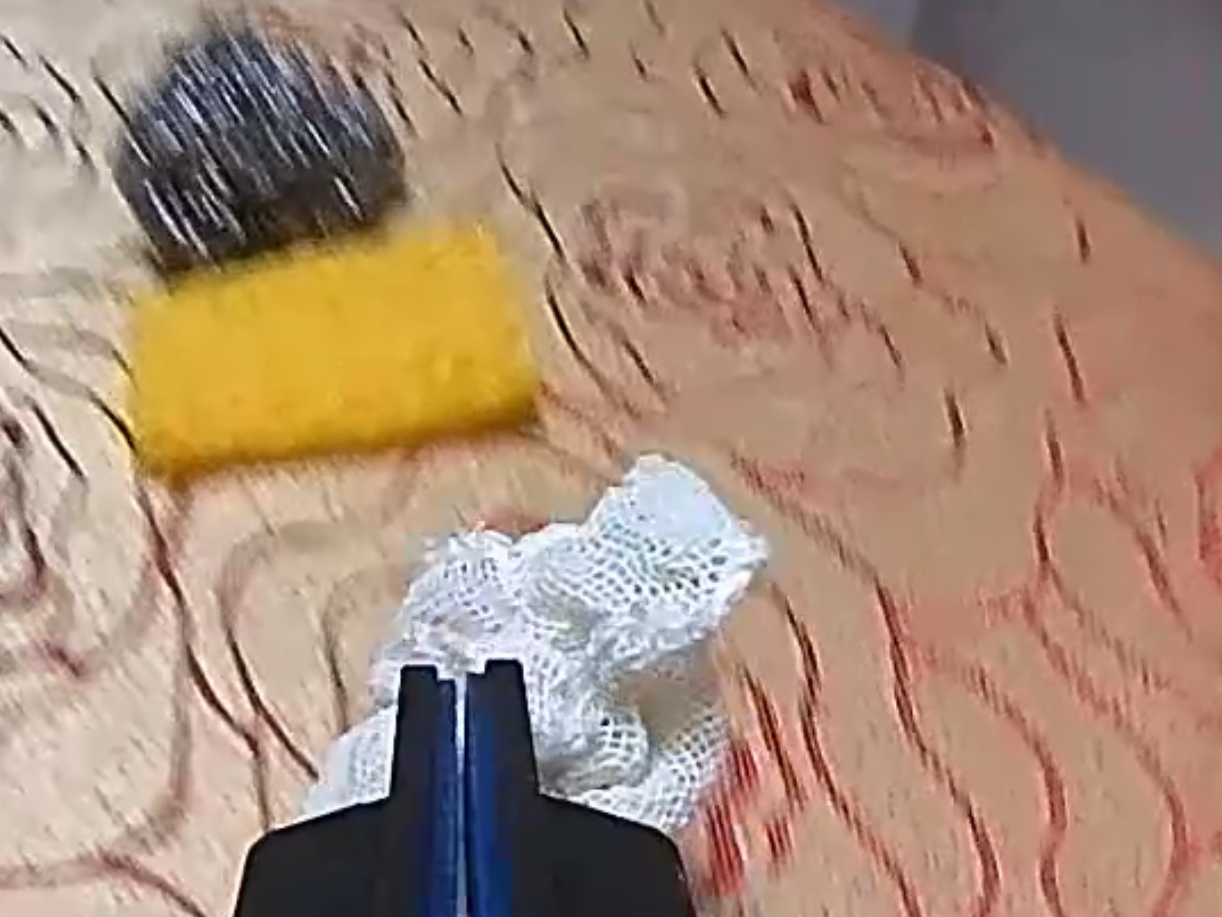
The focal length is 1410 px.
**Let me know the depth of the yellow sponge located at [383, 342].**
Looks like 26.9 cm.

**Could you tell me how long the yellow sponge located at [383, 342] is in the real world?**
7.7 cm end to end.

